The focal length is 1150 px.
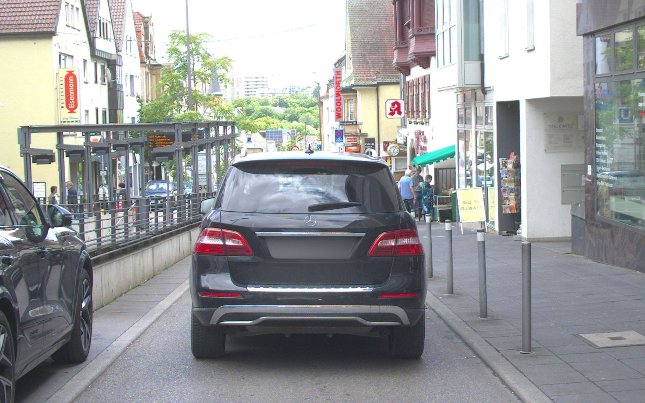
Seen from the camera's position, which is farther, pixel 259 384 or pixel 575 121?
pixel 575 121

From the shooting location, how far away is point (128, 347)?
10199 millimetres

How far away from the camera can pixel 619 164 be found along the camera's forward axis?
17.2 m

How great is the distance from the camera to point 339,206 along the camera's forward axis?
28.4 feet

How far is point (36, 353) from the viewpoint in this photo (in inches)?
282

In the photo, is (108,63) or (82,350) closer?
(82,350)

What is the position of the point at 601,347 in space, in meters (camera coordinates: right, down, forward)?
(2.39, 1.27, 9.81)

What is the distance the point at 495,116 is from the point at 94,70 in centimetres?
3910

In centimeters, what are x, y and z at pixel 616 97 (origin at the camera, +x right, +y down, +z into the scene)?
(437, -146, 1697)

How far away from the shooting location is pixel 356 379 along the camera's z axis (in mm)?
8714

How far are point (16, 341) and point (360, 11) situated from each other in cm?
7248

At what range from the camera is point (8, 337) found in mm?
6448

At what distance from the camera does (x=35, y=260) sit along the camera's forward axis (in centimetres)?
735

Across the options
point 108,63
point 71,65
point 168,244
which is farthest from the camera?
point 108,63

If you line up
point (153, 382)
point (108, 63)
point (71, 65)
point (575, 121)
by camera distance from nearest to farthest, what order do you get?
point (153, 382) < point (575, 121) < point (71, 65) < point (108, 63)

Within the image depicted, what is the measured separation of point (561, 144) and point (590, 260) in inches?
211

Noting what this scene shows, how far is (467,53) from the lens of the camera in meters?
28.0

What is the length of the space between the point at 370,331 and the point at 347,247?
2.16 ft

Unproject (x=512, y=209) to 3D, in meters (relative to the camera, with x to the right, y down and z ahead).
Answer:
(4.42, 0.27, 26.47)

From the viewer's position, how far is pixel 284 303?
28.0ft

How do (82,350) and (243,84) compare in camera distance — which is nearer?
(82,350)

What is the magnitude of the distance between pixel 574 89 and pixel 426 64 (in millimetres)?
20000

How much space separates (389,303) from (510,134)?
18919mm
